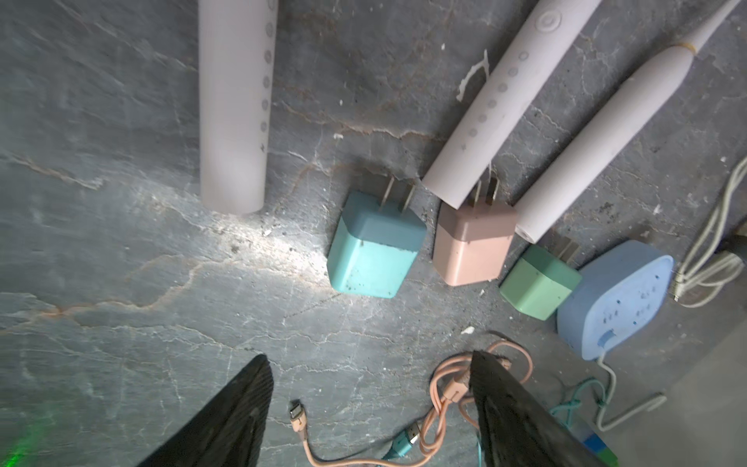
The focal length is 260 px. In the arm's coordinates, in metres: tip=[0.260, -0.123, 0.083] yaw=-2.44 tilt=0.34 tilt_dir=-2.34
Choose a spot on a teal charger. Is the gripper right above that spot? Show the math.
Teal charger: at (373, 247)
Spot straight below the gripper: (342, 288)
Offset right in the image ≈ 0.016 m
Offset up in the image ≈ 0.022 m
Image right, in the arm's axes = (cos(yaw), sin(yaw)) = (cos(-2.44), sin(-2.44)) = (-0.764, -0.645)
Image up, in the arm's axes = (-sin(yaw), cos(yaw)) = (0.645, -0.764)
Move = offset right × image right + offset up × image up = 0.016 × (-0.764, -0.645) + 0.022 × (0.645, -0.764) = (0.002, -0.027) m
Target = tip + move = (0.260, -0.123) + (0.002, -0.027) = (0.262, -0.150) m
Distance to move = √(0.002² + (-0.027)²) = 0.027 m
Lined up (within 0.02 m)? 0.027 ≥ 0.02, so no
